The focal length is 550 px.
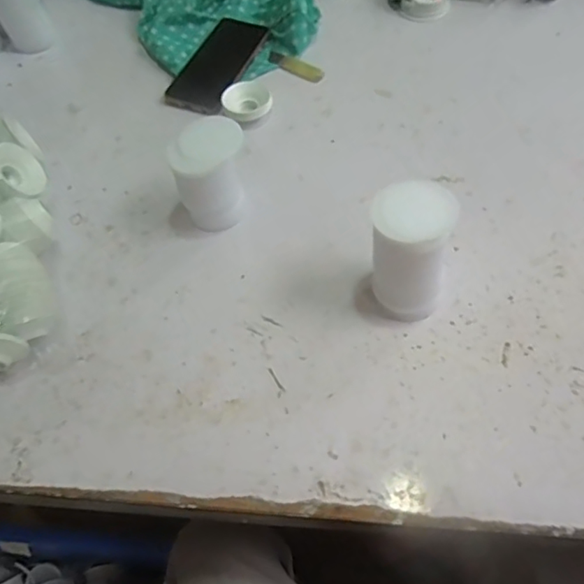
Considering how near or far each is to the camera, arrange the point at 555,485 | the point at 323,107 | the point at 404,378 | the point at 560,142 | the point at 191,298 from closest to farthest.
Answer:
the point at 555,485 < the point at 404,378 < the point at 191,298 < the point at 560,142 < the point at 323,107

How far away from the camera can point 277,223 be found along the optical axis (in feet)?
1.851

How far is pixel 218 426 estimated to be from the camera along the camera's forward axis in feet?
1.506

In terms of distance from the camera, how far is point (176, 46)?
71.4cm

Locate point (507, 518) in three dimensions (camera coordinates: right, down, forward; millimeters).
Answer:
(157, 166, 402)

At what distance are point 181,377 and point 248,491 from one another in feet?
0.385

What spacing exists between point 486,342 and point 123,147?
459mm

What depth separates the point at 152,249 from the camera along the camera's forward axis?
564mm

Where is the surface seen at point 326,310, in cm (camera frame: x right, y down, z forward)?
(3.2, 1.7, 50.6)

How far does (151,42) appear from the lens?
0.719m

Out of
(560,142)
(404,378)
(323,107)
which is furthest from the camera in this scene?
(323,107)

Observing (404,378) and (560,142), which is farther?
(560,142)

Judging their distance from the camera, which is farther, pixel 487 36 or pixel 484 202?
pixel 487 36

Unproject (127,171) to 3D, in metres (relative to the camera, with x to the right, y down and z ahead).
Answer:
(-0.188, -0.138, 0.627)

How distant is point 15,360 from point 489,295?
42.9 cm

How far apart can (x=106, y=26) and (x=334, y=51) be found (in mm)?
332

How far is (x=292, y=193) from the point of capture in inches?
23.02

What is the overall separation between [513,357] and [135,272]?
0.363 m

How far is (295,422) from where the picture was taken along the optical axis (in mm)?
455

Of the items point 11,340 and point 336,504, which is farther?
point 11,340

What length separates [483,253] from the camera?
52.7cm

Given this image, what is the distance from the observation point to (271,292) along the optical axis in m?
0.522

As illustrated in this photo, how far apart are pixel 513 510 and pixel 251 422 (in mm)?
211
